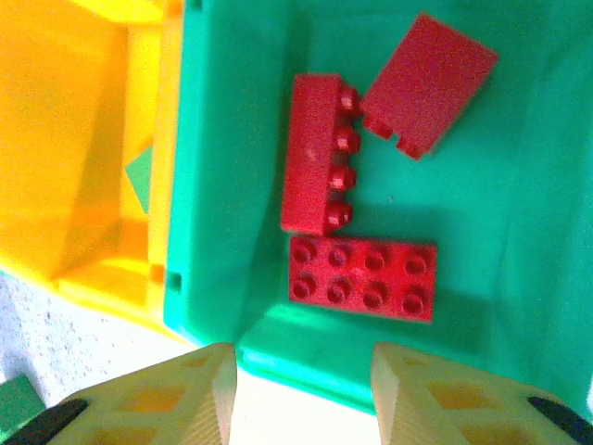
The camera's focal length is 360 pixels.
Input: is the red rectangular plastic brick near (324,138) down or up from the yellow bin near (89,67) in the frame
A: down B: up
Output: A
Input: what's the camera-frame offset from the red rectangular plastic brick near (324,138) to the red lego near (439,67) (left/right, up/down, forward/back)?
A: left: 39 millimetres, up: 20 millimetres and back: 19 millimetres B: right: 39 millimetres, down: 20 millimetres and back: 19 millimetres C: right: 39 millimetres, up: 20 millimetres and back: 19 millimetres D: left: 39 millimetres, down: 20 millimetres and back: 19 millimetres
Output: C
Input: Is rightward gripper motion going to take it toward the yellow bin near (89,67)?
A: Yes B: No
Output: B
Input: For the red lego near (439,67) to reach the yellow bin near (89,67), which depth direction relative to the camera is needed: farther or closer?
A: closer B: farther
Output: B
